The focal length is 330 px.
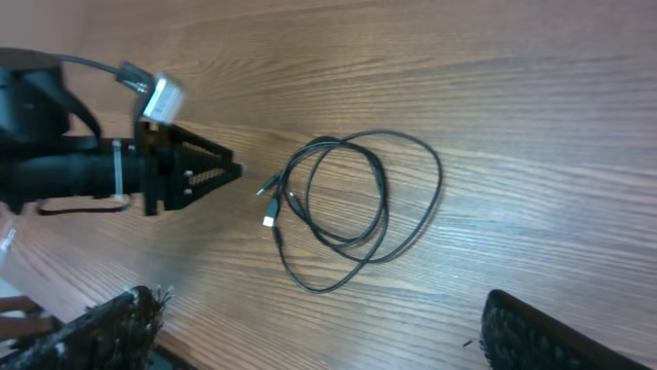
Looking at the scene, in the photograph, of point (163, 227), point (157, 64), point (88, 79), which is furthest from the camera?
point (88, 79)

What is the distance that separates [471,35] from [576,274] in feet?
0.969

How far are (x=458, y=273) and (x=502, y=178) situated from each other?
115mm

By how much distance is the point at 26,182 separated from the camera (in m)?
0.281

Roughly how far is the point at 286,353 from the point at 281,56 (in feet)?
1.456

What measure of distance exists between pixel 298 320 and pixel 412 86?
337mm

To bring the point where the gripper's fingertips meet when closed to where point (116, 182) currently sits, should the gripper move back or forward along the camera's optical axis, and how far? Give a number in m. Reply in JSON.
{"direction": "forward", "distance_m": 0.216}

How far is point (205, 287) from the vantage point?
1.661ft

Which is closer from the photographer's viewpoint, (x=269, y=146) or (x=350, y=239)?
(x=350, y=239)

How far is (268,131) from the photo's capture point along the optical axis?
52.1 centimetres

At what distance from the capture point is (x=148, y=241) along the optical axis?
0.586m

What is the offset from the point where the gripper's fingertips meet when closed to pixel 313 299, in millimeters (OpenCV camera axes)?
(-15, 114, 332)

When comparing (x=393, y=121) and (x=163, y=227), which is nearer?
(x=393, y=121)

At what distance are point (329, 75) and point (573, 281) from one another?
1.274 ft

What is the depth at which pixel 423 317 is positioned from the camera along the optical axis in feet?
1.199

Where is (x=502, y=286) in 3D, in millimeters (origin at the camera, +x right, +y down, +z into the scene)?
(182, 106, 339)

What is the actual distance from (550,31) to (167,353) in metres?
0.673

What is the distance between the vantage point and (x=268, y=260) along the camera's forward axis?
46.9 centimetres

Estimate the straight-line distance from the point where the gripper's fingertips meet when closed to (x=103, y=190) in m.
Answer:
0.301

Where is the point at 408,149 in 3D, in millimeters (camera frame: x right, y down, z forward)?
(103, -42, 416)

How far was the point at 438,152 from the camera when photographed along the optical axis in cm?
39.8

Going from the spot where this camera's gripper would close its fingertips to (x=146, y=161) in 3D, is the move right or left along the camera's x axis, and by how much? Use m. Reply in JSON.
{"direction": "left", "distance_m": 0.165}

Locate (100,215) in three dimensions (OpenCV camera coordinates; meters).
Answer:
(-0.455, 0.064, 0.666)

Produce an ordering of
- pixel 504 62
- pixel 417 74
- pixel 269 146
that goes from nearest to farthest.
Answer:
pixel 504 62 < pixel 417 74 < pixel 269 146

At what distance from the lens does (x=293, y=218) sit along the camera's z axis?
46.7 cm

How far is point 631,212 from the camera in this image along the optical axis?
30.8cm

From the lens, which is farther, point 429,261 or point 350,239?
point 350,239
